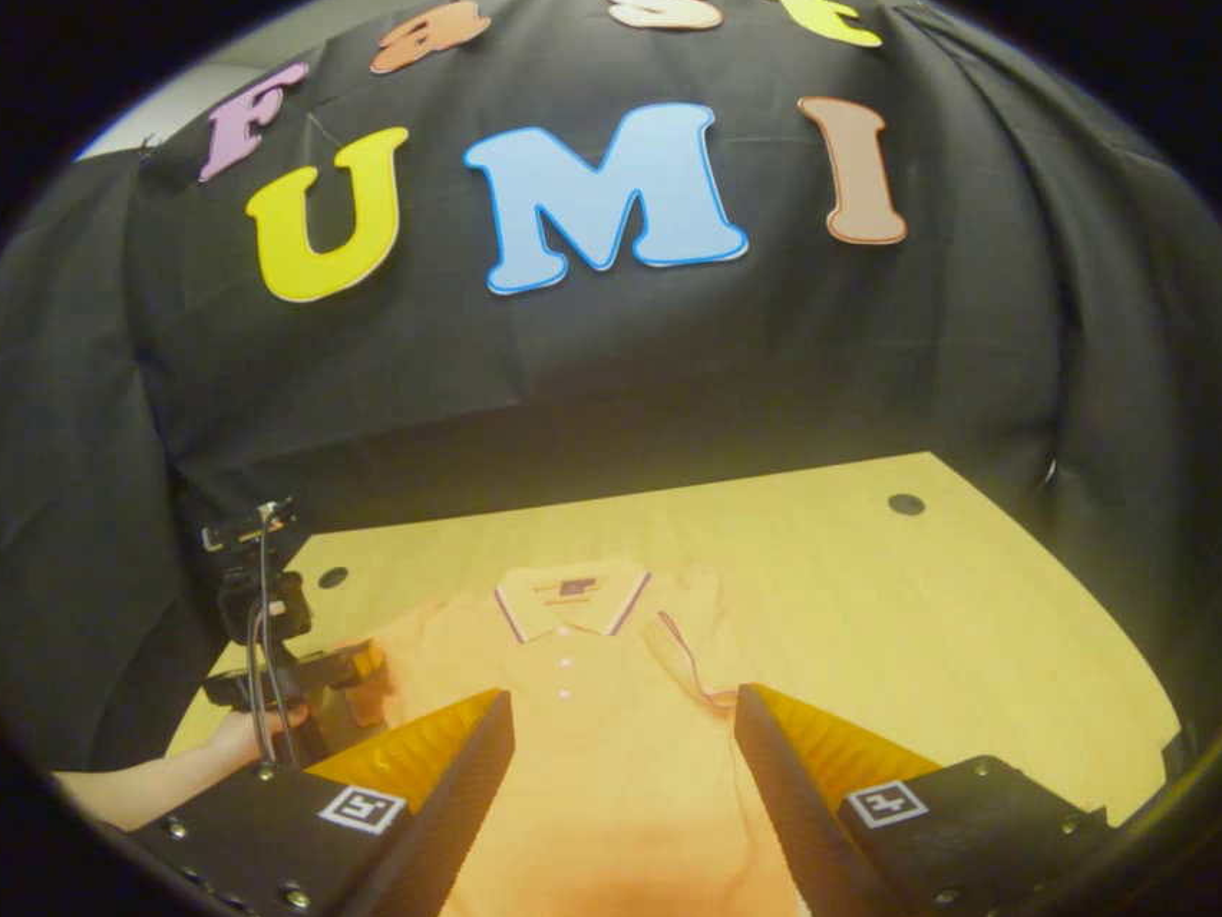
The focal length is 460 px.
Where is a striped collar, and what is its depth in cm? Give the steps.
Position in the image: (535, 591)
Edges: (500, 608), (639, 594)
Span in pixels = sqrt((639 - 500)^2 + (608 - 594)^2) = 140 px
Physical span: about 15.2 cm
Depth = focal length * physical span / span in pixels = 460 * 15.2 / 140 = 49.9 cm
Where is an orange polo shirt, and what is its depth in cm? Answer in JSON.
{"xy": [630, 703], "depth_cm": 35.3}
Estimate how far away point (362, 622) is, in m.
0.474
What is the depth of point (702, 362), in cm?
60.7
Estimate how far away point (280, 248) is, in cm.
48.3
